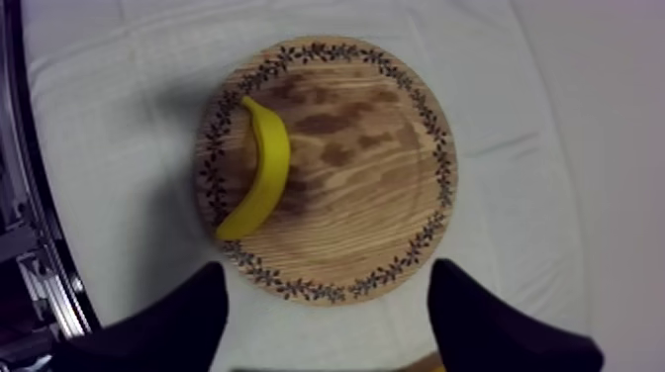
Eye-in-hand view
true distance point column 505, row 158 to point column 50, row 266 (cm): 58.1
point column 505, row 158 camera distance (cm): 49.8
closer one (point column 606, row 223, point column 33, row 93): point column 33, row 93
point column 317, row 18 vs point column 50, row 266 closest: point column 50, row 266
